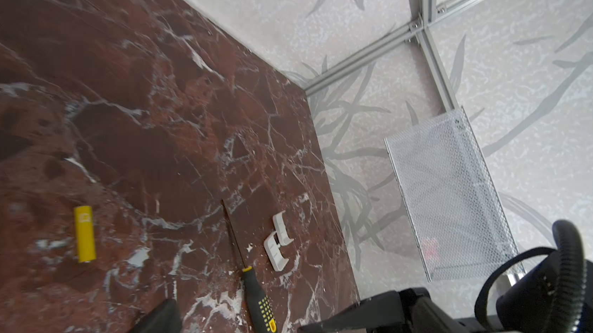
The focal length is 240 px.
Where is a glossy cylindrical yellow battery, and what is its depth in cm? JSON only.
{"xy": [82, 212], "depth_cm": 19.9}
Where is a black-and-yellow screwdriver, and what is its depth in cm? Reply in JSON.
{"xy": [264, 322], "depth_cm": 31.5}
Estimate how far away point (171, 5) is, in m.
0.37
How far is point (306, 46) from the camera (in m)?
0.64
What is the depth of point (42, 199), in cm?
18.8
